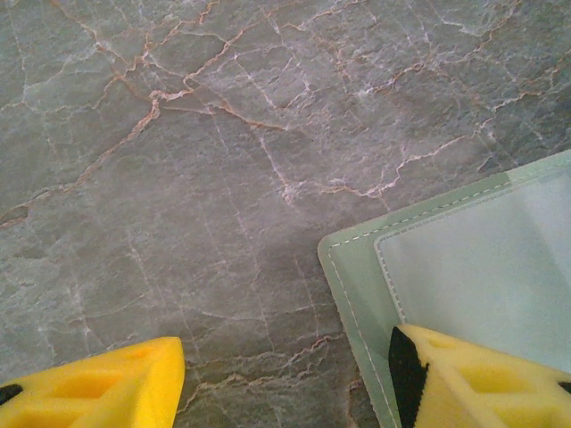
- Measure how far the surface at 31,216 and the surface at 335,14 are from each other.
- Approximately 118 millimetres
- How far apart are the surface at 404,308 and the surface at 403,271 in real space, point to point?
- Approximately 10 millimetres
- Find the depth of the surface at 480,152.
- Approximately 105 millimetres
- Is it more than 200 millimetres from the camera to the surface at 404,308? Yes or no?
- No
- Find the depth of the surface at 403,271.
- Approximately 100 millimetres
